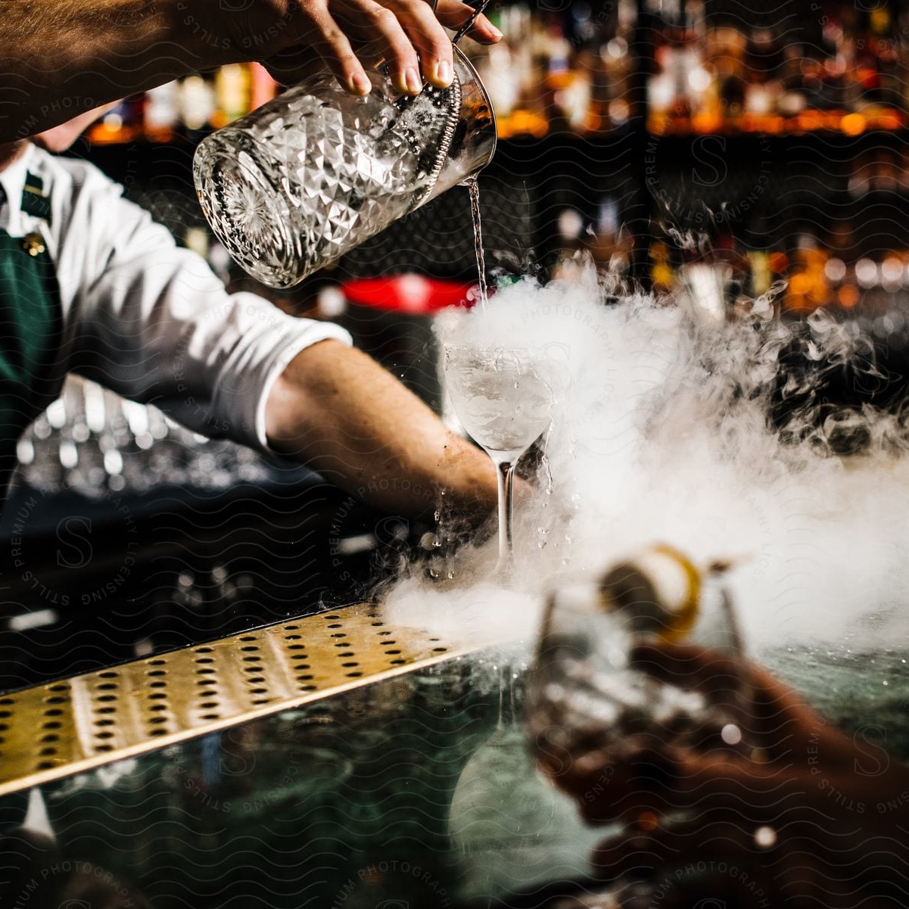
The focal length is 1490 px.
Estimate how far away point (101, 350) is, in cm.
111.0
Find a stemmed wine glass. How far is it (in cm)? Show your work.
Location: (499, 412)
Edge pixels: (490, 347), (506, 567)
Span in pixels = sqrt((506 - 490)^2 + (567 - 347)^2) = 221 px
Real span ≈ 12.0 cm
Depth = focal length * real span / span in pixels = 1490 * 12.0 / 221 = 80.9 cm
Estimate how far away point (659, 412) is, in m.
0.869
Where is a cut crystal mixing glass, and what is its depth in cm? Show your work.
Location: (337, 168)
Edge pixels: (210, 217), (490, 105)
Span in pixels = sqrt((490 - 210)^2 + (217 - 105)^2) = 302 px
Real span ≈ 15.6 cm
Depth = focal length * real span / span in pixels = 1490 * 15.6 / 302 = 77.0 cm
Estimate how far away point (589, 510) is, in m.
0.828
